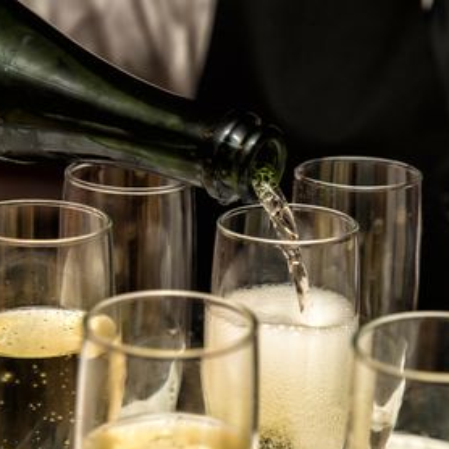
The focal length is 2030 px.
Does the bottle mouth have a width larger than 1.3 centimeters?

Yes

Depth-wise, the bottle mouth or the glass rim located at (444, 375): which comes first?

The glass rim.

